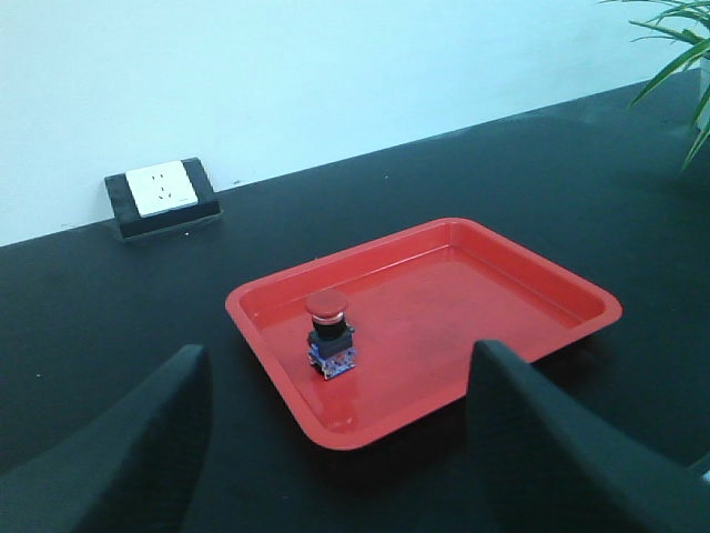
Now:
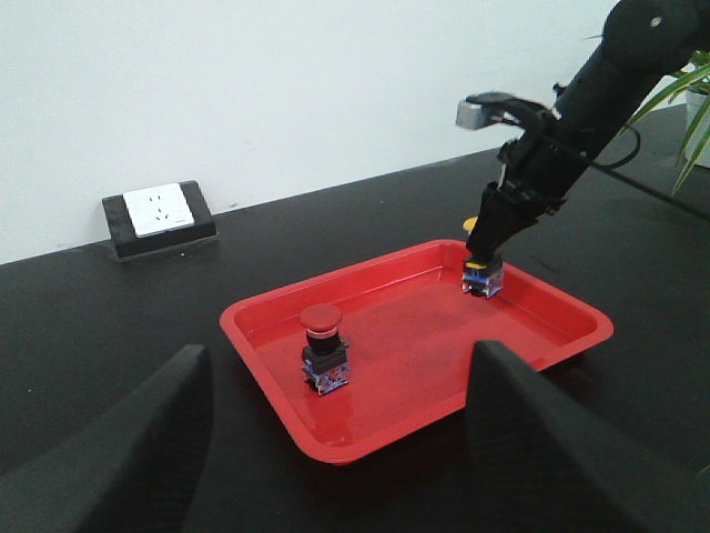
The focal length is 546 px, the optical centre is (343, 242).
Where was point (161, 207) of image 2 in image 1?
[164, 185]
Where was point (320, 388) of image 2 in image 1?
[326, 372]
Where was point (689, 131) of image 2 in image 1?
[703, 99]
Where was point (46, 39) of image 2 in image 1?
[40, 14]
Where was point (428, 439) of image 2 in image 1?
[435, 423]
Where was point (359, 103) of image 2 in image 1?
[364, 75]
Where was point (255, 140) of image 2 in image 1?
[257, 115]
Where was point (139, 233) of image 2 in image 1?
[142, 213]
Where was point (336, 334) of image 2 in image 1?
[342, 320]
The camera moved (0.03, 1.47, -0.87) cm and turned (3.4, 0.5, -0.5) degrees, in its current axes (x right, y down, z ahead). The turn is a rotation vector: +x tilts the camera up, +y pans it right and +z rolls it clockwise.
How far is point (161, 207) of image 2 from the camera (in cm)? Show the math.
Same point in image 1: (164, 185)
Lens distortion: small
With the camera's turn undone = (164, 185) rotated by (-3.4, -0.5, 0.5) degrees = (160, 216)
Parallax in y = 216 - 207 = 9 px, too small to triangulate
Depth by eye ≈ 85.1 cm
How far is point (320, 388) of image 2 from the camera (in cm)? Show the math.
Same point in image 1: (326, 372)
Lens distortion: small
With the camera's turn undone = (326, 372) rotated by (-3.4, -0.5, 0.5) degrees = (320, 407)
Parallax in y = 407 - 388 = 19 px
Pixels from centre = 407 - 242 = 165 px
Depth = (focal length * move down - pixels from centre * move ahead) / parallax = (546 * 1.47 - 165 * (-0.87)) / 19 = (802.62 - (-143.55)) / 19 = 946.17 / 19 = 49.8 cm
